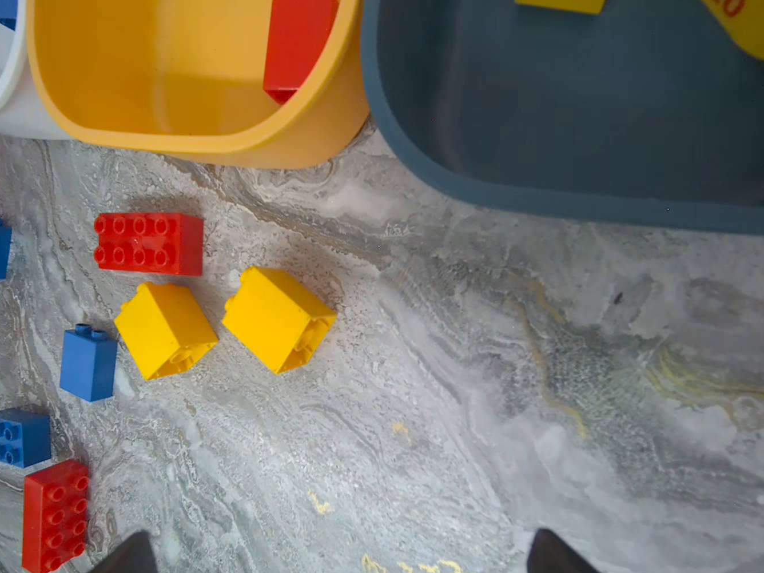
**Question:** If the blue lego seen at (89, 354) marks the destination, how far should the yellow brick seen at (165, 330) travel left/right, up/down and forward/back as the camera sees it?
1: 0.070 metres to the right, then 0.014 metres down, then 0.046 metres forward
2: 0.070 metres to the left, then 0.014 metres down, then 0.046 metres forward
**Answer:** 2

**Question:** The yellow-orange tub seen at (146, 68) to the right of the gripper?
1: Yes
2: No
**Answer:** 2

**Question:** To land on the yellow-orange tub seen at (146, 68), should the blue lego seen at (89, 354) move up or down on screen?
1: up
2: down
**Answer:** 1

